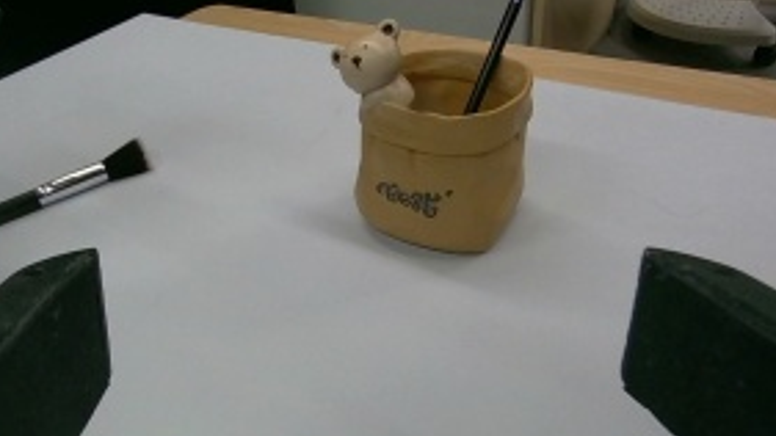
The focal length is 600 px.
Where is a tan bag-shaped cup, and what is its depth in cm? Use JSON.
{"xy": [440, 172], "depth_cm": 26.3}
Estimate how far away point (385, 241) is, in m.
0.310
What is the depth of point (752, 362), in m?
0.073
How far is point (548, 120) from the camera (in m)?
0.379
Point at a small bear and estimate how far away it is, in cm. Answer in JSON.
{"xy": [365, 62], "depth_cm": 25.4}
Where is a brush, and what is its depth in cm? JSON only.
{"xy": [128, 161], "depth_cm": 39.6}
